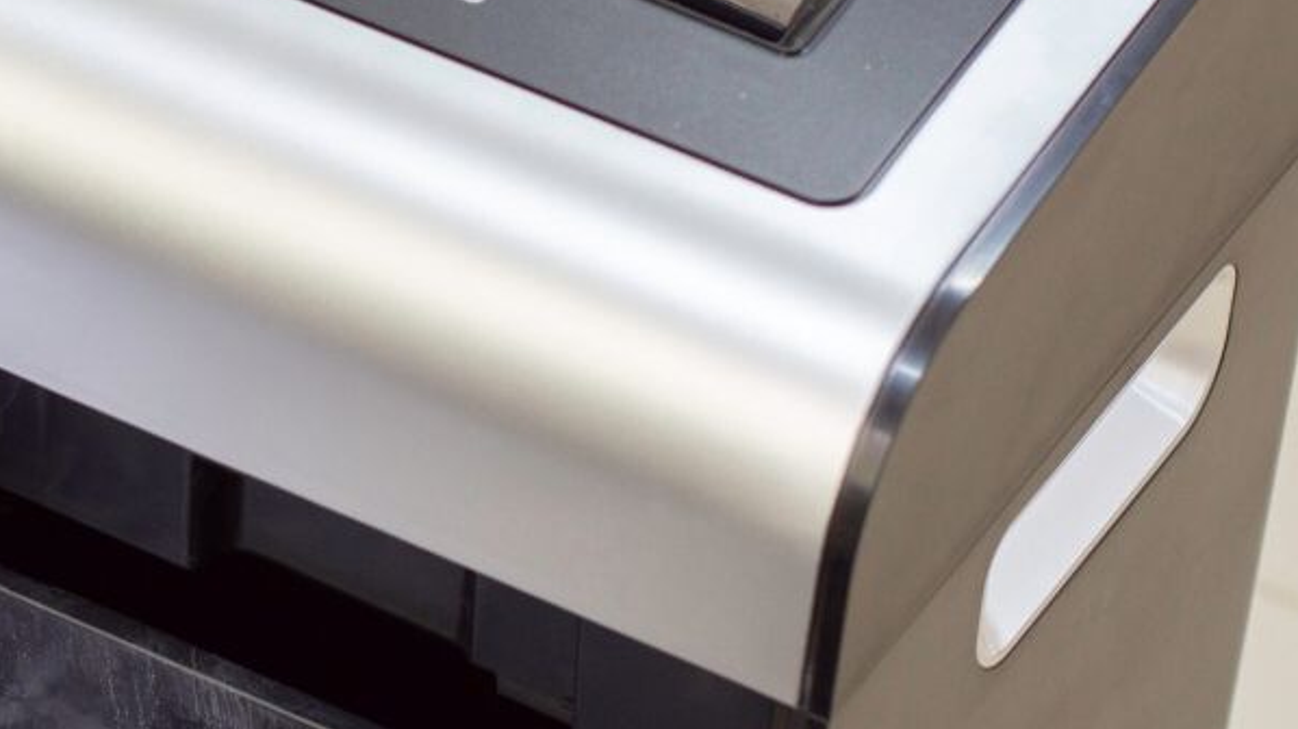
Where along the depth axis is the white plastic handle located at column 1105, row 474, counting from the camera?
109.3 centimeters.
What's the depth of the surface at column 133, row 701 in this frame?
108.6 centimeters.
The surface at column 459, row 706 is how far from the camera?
109.7 centimeters.
